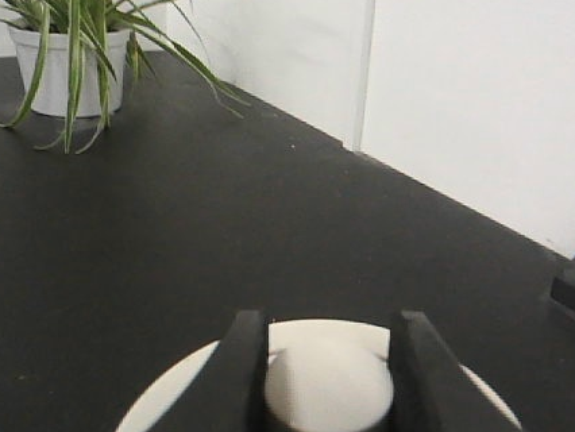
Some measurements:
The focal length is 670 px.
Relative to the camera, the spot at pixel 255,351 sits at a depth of 105 mm.
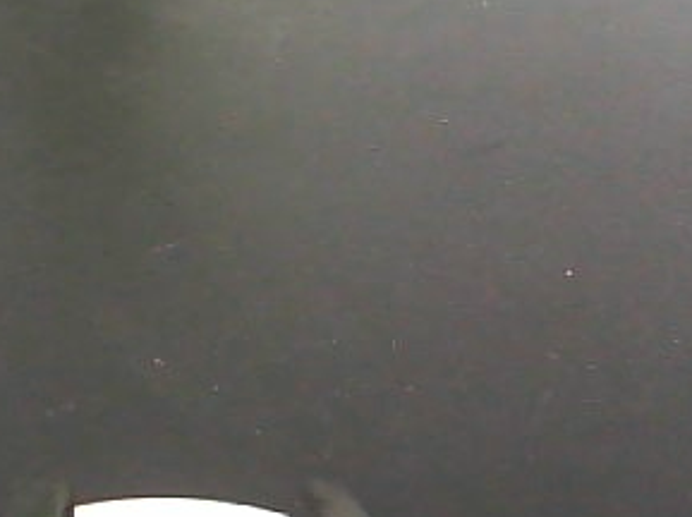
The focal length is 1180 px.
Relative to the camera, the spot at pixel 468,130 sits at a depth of 699 mm.
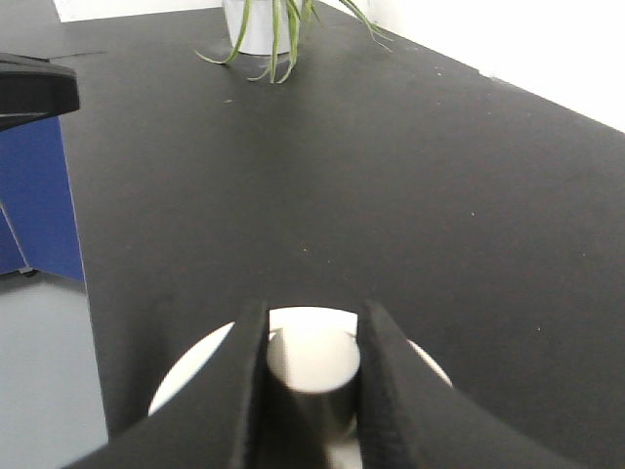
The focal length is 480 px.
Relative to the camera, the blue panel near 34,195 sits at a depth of 1249 mm.
